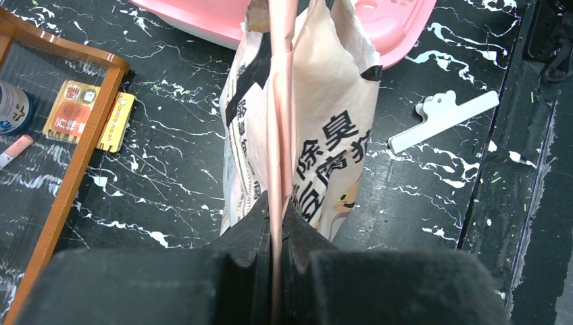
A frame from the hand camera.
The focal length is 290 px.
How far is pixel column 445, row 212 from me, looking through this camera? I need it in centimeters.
Looks like 35.4 centimeters.

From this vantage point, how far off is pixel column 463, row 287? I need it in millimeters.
It's roughly 31 millimeters from the lens.

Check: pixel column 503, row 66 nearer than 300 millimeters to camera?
no

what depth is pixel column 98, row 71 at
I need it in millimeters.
Depth: 395 millimeters.

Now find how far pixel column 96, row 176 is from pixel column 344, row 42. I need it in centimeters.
It's about 36.2 centimeters.

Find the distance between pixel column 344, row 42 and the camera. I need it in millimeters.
Looks like 160 millimeters.

